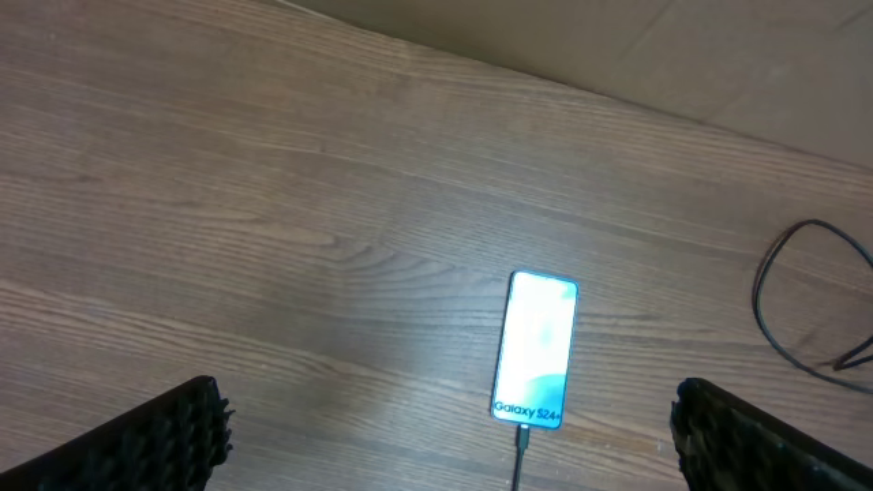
Prompt: Along the gripper's pointing direction, how far is the fingertip plane from the phone at 543,295?
Response: 34 centimeters

Prompt: Is the phone at 543,295 right of the gripper or left of it?
Response: Right

